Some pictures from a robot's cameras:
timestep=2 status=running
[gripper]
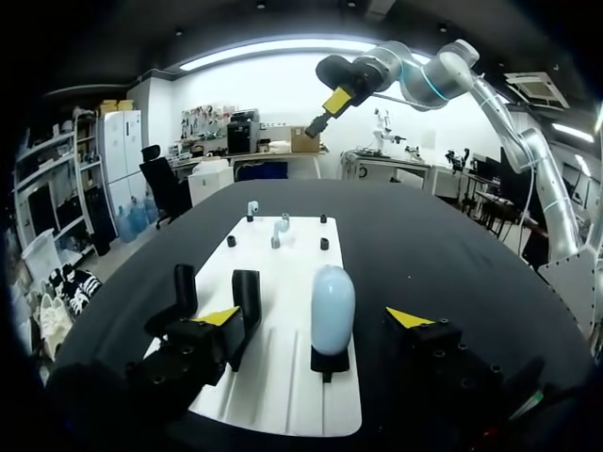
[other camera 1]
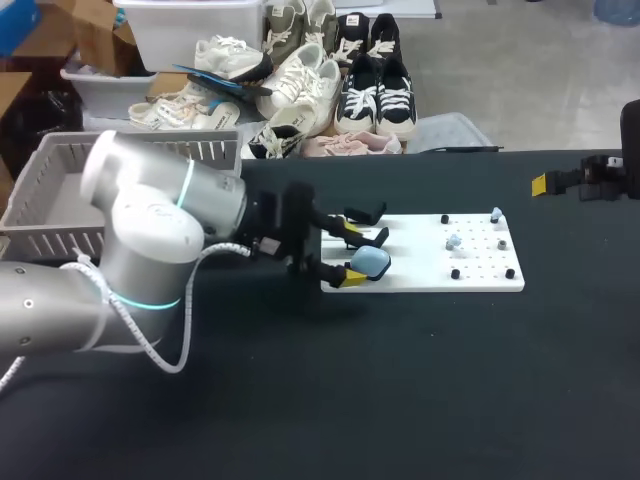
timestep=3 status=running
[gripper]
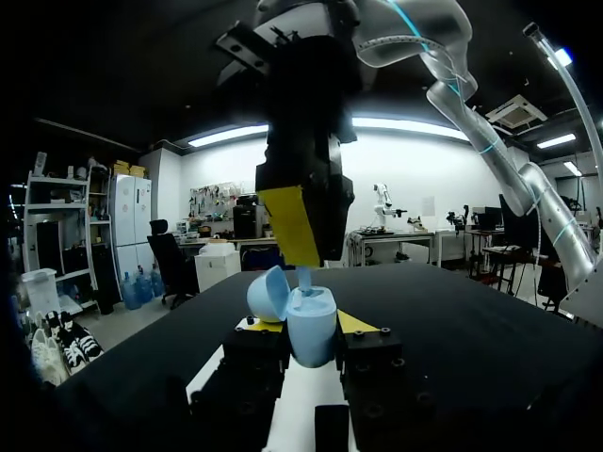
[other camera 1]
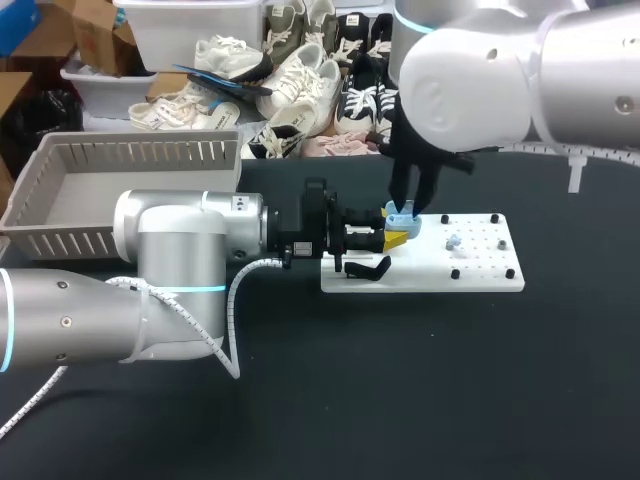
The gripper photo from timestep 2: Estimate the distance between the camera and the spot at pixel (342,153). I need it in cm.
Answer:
274.1 centimeters
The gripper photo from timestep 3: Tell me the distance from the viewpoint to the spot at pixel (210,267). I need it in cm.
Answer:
198.8 centimeters
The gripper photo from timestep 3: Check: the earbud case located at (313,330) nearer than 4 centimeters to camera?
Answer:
no
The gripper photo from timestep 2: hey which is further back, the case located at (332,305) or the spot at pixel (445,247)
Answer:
the spot at pixel (445,247)
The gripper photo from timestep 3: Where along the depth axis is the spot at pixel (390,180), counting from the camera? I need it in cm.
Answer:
294.3 centimeters
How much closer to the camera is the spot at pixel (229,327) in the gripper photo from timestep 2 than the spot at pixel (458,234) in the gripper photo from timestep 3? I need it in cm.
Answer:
234.2 centimeters
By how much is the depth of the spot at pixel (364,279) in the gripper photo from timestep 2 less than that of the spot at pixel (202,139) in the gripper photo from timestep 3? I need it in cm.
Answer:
251.1 centimeters
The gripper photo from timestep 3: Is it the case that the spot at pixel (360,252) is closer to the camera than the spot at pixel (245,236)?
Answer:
yes
